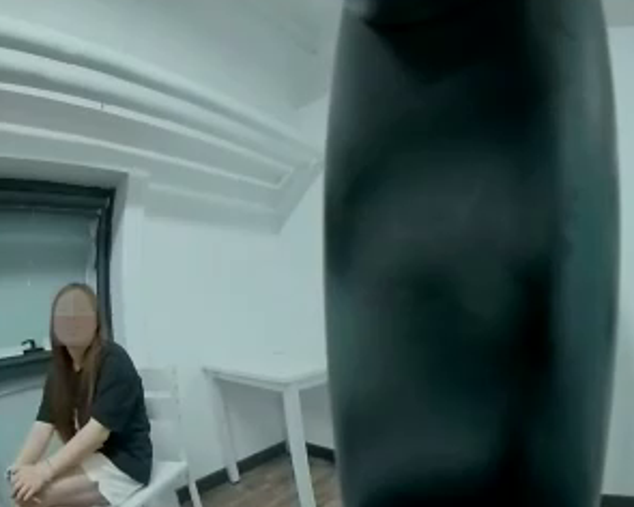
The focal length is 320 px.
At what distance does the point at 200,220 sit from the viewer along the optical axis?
2.137m

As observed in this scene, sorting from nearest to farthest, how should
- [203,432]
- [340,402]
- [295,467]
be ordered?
[340,402], [295,467], [203,432]

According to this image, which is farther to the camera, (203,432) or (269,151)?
(269,151)

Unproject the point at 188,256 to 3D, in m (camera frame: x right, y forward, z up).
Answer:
(-0.751, 2.053, 0.001)

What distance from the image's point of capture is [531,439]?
4.2 centimetres

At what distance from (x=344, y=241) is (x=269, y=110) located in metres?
2.648

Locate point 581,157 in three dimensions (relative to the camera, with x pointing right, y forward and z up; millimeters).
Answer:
(50, 52, 23)

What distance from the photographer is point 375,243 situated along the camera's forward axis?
0.214 feet

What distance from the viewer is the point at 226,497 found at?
170.8 centimetres

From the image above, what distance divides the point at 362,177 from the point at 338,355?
3.7cm

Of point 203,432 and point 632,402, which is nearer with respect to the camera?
point 632,402

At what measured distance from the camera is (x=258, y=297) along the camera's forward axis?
235.2 centimetres

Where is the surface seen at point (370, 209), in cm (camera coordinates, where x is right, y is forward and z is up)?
(1.0, 6.7, 0.9)

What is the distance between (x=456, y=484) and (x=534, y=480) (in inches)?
0.61

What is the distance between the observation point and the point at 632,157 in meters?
0.990

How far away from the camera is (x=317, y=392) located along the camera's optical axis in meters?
2.132

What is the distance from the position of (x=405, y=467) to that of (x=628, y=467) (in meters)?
1.696

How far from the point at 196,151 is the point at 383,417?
2.314 metres

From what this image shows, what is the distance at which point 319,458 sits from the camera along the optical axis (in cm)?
209.2

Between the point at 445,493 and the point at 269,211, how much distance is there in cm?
251.3

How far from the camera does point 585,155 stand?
0.052 metres

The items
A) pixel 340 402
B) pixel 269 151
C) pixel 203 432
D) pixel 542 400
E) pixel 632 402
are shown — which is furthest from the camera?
pixel 269 151

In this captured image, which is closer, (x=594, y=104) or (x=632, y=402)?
(x=594, y=104)
